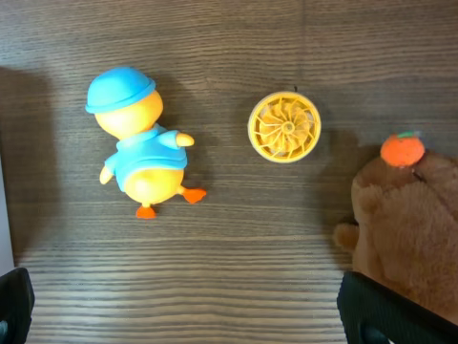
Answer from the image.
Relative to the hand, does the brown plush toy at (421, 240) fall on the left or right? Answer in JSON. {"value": "right"}
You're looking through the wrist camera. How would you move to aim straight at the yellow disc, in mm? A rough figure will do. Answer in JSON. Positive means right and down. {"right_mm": 68, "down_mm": -14}
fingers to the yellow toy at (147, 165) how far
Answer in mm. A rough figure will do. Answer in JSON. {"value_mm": 129}
